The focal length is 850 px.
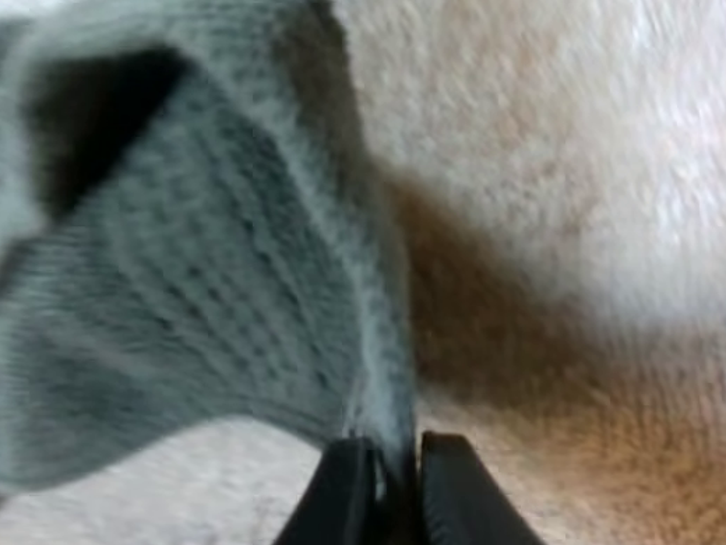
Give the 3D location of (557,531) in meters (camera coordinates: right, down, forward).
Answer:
(0.040, 0.053, 0.174)

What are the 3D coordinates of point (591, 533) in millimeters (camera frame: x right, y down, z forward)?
(46, 53, 171)

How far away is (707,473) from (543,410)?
0.03 metres

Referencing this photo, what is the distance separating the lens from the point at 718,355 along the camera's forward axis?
0.16 metres

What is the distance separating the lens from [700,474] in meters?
0.16

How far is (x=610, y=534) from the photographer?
0.556 feet

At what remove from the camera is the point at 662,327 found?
0.16m

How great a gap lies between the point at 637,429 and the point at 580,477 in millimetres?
15

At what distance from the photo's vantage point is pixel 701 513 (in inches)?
6.39

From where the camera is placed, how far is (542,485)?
0.17 m

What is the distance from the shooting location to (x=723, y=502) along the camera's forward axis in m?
0.16

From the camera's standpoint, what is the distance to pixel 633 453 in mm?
167

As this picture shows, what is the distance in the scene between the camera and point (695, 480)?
0.16 meters

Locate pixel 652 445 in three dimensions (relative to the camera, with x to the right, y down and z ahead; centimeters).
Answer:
(5.6, 3.3, 16.5)
